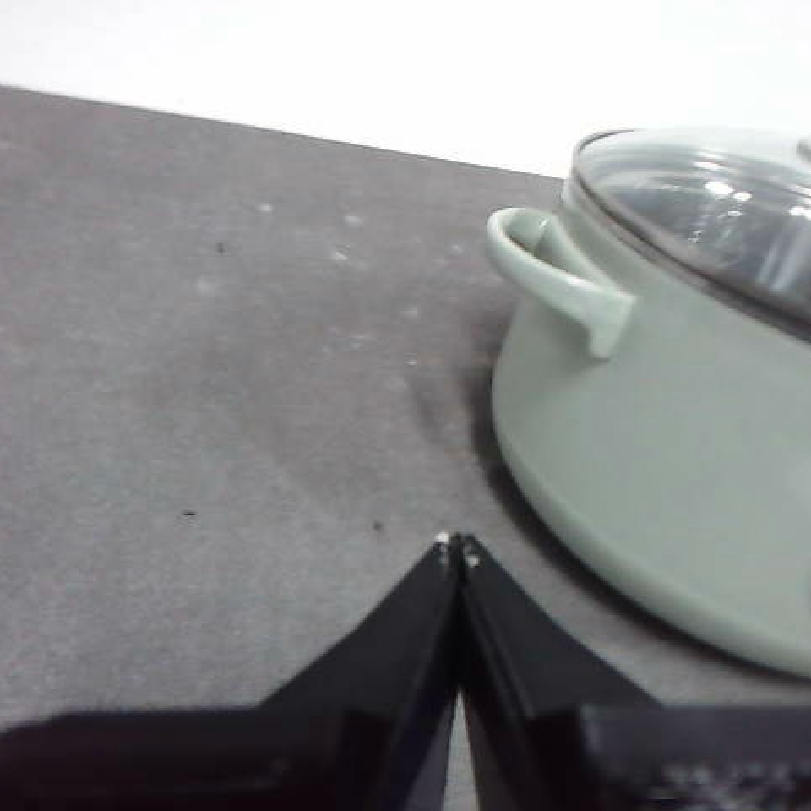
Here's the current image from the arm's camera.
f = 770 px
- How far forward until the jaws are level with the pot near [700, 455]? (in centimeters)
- 11.4 cm.
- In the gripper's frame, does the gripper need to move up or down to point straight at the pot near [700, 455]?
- Down.
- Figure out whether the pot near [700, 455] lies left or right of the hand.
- Right.
